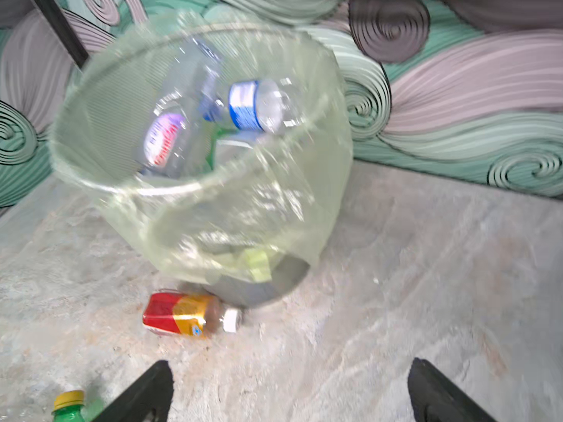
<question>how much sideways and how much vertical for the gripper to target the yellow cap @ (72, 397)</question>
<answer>Left 27.6 centimeters / down 24.4 centimeters</answer>
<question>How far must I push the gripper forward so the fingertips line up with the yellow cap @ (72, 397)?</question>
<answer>Approx. 14.3 centimeters</answer>
